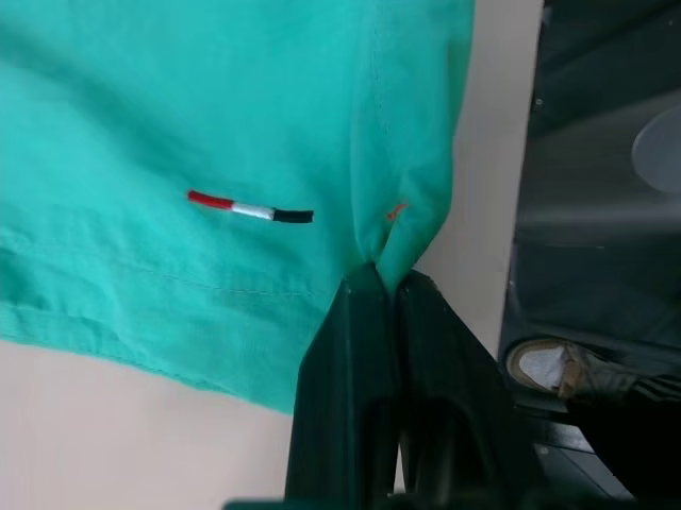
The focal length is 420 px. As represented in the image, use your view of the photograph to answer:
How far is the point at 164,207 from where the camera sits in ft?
0.394

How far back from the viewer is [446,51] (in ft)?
0.319

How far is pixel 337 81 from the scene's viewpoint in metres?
0.110

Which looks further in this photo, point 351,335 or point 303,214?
point 303,214

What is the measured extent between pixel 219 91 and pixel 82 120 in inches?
1.79

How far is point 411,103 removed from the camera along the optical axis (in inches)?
3.72

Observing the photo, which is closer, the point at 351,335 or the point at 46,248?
the point at 351,335

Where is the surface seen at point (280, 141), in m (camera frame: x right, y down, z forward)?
(-0.016, -0.031, 0.115)

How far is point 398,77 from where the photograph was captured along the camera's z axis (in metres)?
0.095

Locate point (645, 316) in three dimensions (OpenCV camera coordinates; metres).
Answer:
(0.539, 0.107, 0.730)

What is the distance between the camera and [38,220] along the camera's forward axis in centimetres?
13.4

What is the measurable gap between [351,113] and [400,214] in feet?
0.117

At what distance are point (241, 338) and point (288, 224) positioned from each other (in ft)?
0.109

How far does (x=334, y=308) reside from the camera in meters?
0.076

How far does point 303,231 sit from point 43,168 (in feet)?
0.300

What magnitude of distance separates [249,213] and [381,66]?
5.0cm

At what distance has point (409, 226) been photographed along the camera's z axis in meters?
0.084

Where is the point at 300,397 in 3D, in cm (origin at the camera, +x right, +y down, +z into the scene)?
(-0.6, 2.2, 6.5)

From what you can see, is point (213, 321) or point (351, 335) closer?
point (351, 335)

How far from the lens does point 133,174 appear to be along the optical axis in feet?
0.401
